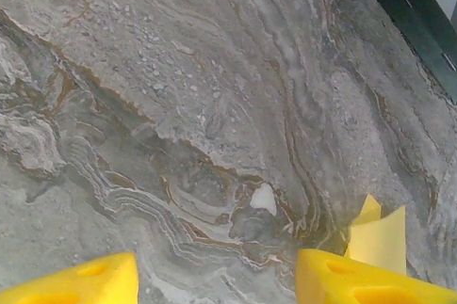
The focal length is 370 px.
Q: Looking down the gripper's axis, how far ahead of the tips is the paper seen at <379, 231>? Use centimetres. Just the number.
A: 15.9
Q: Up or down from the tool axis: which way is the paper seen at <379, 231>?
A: down
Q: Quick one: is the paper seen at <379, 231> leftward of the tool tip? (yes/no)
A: No.
